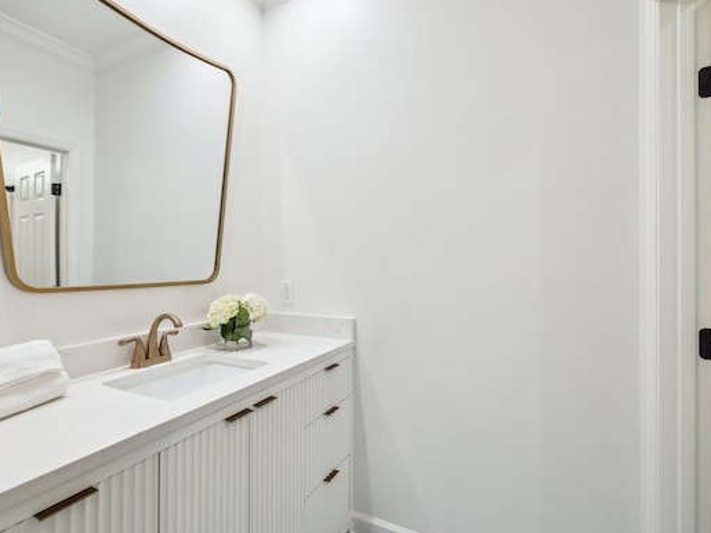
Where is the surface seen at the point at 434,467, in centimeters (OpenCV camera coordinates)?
(33, 87, 172)

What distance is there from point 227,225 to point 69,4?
99 centimetres

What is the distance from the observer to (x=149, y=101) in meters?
1.48

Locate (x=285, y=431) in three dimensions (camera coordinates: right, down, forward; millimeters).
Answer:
(-252, 580, 1347)

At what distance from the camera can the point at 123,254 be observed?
1.39 meters

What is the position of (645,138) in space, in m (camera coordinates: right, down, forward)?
(0.94, -0.42, 1.35)

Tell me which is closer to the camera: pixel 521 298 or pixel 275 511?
pixel 275 511

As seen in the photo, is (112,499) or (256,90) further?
(256,90)

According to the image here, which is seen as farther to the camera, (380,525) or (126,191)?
(380,525)

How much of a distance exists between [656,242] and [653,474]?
0.73m

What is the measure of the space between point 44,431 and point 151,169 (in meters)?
1.03

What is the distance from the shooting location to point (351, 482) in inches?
72.2

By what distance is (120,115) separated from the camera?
1373 millimetres

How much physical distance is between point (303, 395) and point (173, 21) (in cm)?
165

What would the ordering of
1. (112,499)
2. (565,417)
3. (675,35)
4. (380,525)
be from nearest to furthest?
(112,499), (675,35), (565,417), (380,525)

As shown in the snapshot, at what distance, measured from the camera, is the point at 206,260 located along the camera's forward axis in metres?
1.74

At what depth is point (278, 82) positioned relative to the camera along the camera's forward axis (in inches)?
81.1

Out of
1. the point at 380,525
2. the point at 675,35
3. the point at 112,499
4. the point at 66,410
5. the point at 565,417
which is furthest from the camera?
the point at 380,525

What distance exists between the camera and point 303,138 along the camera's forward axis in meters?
1.98

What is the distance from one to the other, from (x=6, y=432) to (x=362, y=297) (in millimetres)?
1342

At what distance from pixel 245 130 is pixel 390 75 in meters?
0.78

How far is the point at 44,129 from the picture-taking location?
114 centimetres

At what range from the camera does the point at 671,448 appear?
1275 mm
